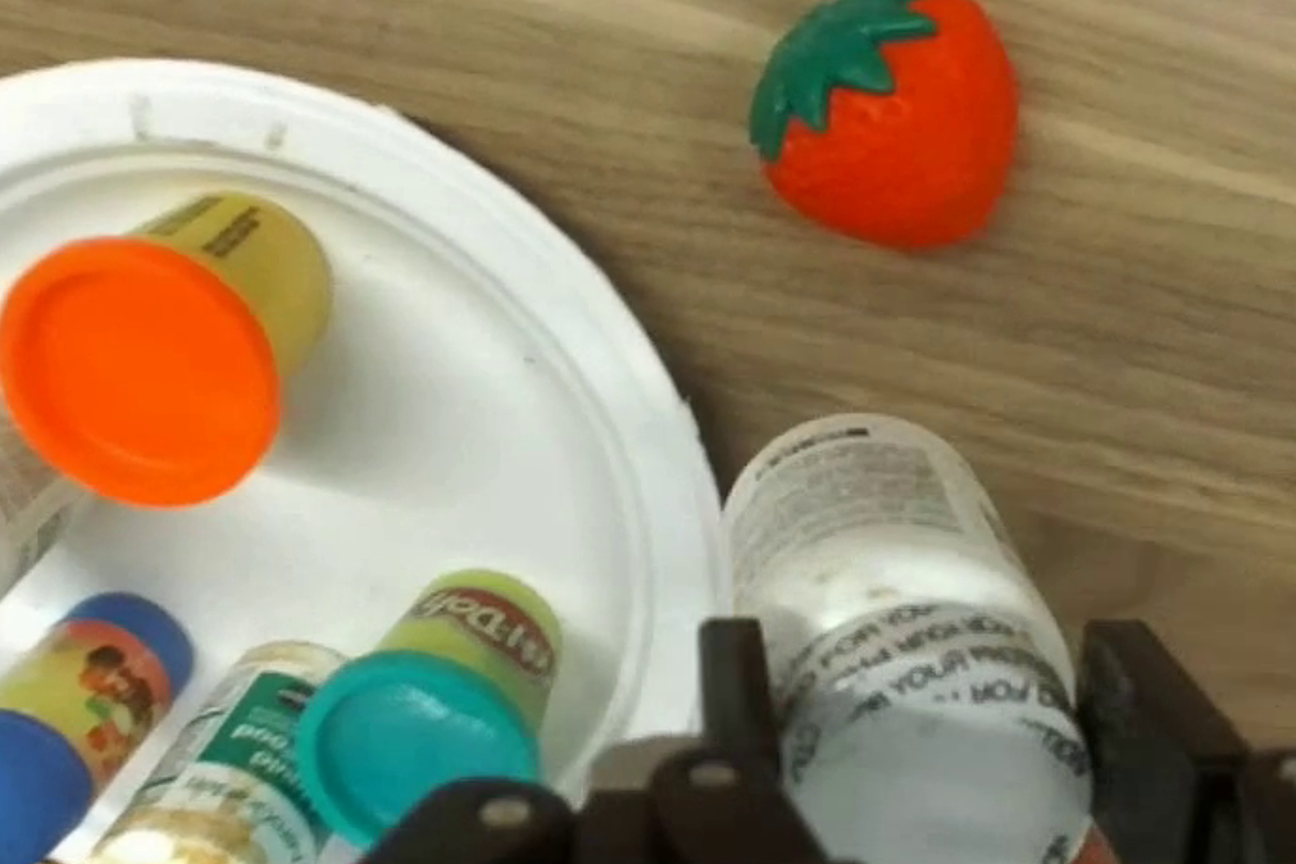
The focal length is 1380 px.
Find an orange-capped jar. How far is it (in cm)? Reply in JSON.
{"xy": [140, 370], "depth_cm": 24.9}
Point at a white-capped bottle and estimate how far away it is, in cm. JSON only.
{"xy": [200, 851], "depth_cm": 27.2}
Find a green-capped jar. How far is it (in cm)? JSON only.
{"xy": [415, 738], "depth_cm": 28.0}
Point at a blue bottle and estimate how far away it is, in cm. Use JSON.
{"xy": [4, 785], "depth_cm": 27.9}
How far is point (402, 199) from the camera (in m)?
0.264
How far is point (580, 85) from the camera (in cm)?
26.9
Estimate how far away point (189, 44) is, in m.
0.275
